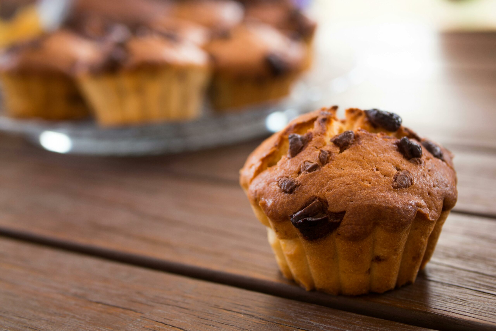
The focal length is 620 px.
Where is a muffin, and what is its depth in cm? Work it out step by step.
Position in the image: (350, 199)
Edge pixels: (241, 184), (447, 214)
Size in pixels = √((447 − 241)² + (214 − 184)²) = 208 px
Actual size ≈ 6.9 cm
Depth = focal length × actual size ÷ size in pixels = 620 × 6.9 ÷ 208 = 20.6 cm
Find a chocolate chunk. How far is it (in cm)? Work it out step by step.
Position in the image: (316, 221)
Edge pixels: (291, 223), (342, 219)
Size in pixels = √((342 − 291)² + (223 − 219)²) = 51 px
Actual size ≈ 1.6 cm
Depth = focal length × actual size ÷ size in pixels = 620 × 1.6 ÷ 51 = 19.5 cm
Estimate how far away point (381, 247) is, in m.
0.20
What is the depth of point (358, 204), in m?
0.20
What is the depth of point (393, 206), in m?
0.19
